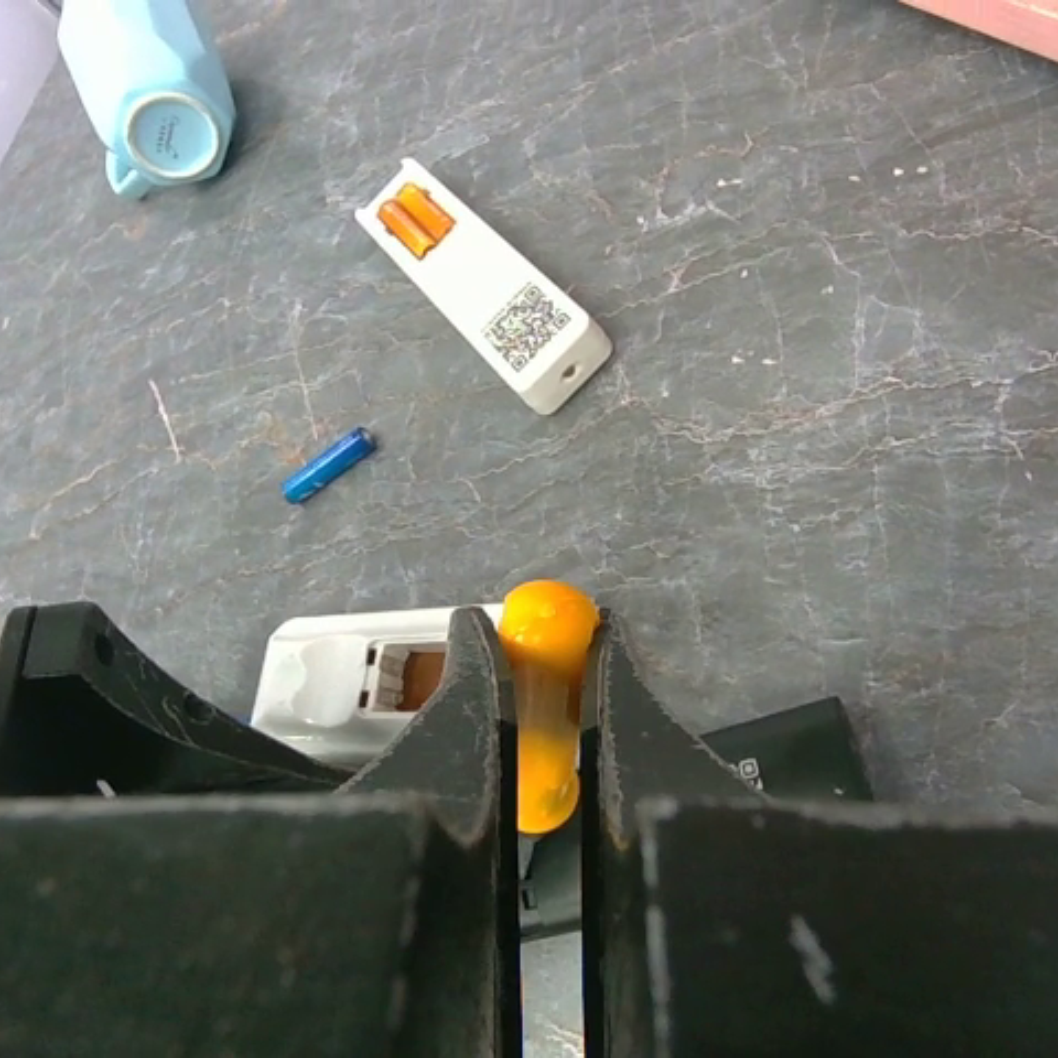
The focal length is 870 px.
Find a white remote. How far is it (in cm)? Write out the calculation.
Location: (527, 329)
Endpoints: (447, 318), (514, 251)
Size in pixels = sqrt((514 - 447)^2 + (318 - 251)^2) = 95 px
Actual size: about 3.4 cm
Distance = focal length * actual size / size in pixels = 870 * 3.4 / 95 = 31.1 cm
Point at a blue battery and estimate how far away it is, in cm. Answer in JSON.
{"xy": [355, 446], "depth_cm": 33.3}
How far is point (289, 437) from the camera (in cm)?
36.8
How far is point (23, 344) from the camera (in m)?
0.532
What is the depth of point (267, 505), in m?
0.358
